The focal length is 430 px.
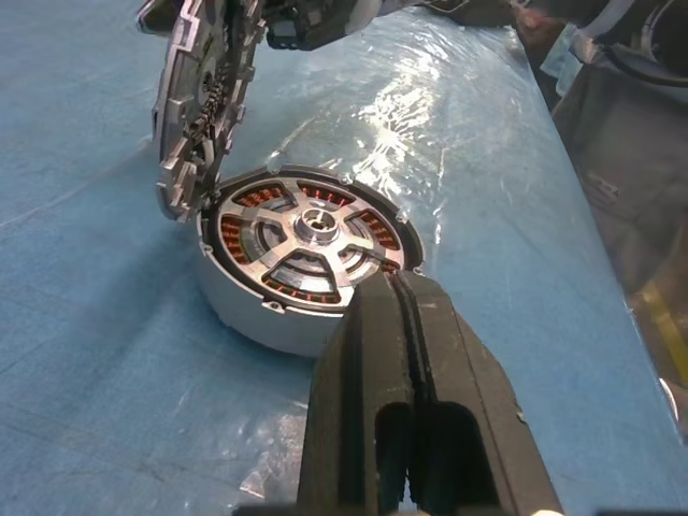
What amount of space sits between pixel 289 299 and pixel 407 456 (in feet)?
0.268

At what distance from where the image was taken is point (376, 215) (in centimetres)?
18.9

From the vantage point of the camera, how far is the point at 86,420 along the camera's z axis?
127 millimetres

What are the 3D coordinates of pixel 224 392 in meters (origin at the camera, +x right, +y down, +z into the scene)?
(-0.042, 0.045, 0.143)

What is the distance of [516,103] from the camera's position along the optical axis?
1.525ft

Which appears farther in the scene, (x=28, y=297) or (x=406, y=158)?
(x=406, y=158)

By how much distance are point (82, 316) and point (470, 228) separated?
0.662 feet

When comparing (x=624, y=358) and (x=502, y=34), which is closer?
(x=624, y=358)

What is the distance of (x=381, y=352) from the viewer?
0.220 feet

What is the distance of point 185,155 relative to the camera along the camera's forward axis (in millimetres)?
125

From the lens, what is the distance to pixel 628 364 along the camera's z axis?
0.661 feet

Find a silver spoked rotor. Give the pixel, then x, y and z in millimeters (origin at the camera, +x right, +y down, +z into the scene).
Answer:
(309, 243), at (-15, -6, 163)

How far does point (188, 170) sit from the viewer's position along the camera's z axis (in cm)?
12.9

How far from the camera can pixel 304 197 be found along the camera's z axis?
0.598ft

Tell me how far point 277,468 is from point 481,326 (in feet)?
0.368

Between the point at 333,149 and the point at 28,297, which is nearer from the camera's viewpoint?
the point at 28,297

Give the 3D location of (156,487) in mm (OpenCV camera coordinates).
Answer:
(-54, 65, 118)

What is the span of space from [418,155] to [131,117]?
190mm
